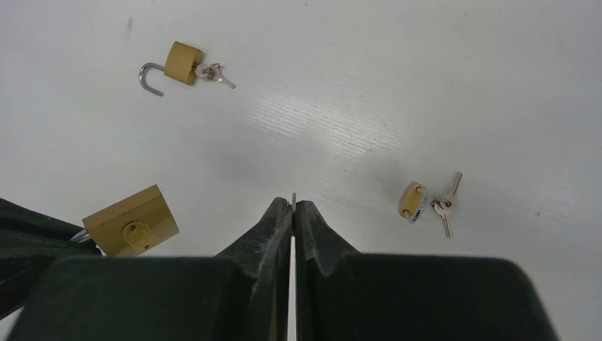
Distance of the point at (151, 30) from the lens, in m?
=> 0.329 m
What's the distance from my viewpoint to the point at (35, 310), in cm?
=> 3.0 cm
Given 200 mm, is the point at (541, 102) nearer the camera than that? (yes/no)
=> No
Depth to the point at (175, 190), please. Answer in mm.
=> 325 mm
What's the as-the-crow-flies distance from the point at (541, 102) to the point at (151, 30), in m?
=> 0.377 m
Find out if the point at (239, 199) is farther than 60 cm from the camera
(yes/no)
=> No
